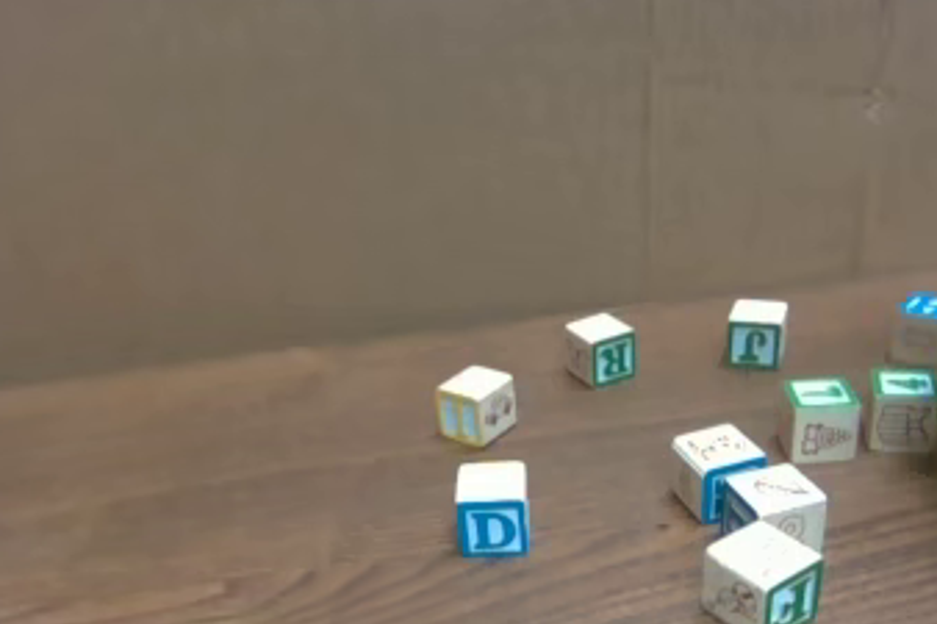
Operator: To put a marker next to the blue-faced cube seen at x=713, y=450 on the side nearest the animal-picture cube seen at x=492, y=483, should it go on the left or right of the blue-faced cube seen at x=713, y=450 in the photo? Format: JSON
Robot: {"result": "left"}
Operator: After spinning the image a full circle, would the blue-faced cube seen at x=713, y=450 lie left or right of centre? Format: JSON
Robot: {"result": "right"}
